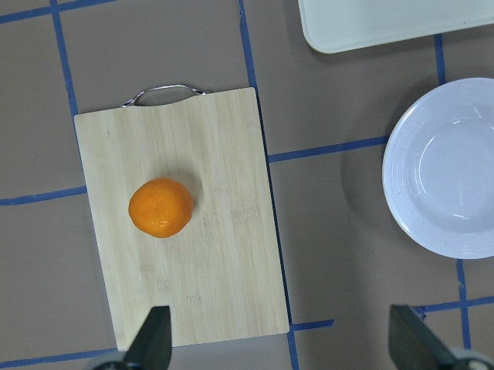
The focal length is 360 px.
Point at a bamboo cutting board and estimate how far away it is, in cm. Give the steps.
Position in the image: (214, 271)
Edges: (164, 105), (201, 342)
Apparent size = √((201 − 164)² + (342 − 105)²) = 240 px
Real size ≈ 32.8 cm
Depth = focal length × real size / apparent size = 360 × 32.8 / 240 = 49.2 cm
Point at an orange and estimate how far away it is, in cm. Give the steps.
Position in the image: (162, 204)
Edges: (140, 229), (183, 186)
Apparent size = √((183 − 140)² + (229 − 186)²) = 61 px
Real size ≈ 7.1 cm
Depth = focal length × real size / apparent size = 360 × 7.1 / 61 = 41.9 cm
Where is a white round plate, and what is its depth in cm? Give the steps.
Position in the image: (438, 165)
Edges: (438, 87), (438, 253)
Apparent size = 253 − 87 = 166 px
Real size ≈ 20.7 cm
Depth = focal length × real size / apparent size = 360 × 20.7 / 166 = 44.9 cm
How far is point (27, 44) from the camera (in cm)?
47.4
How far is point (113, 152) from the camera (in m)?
0.48
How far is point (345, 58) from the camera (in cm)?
46.4
